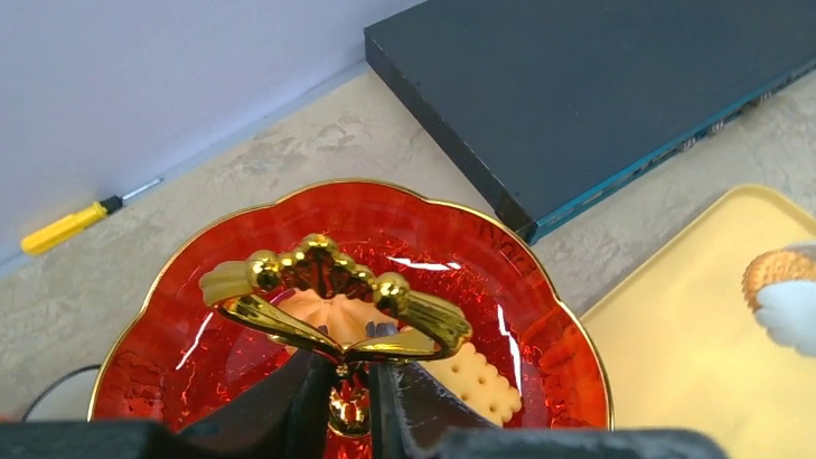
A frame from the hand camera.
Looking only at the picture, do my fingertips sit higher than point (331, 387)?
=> Yes.
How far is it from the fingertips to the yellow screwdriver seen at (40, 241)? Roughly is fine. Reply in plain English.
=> Around 18 inches to the yellow screwdriver seen at (40, 241).
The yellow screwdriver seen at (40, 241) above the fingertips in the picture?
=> Yes.
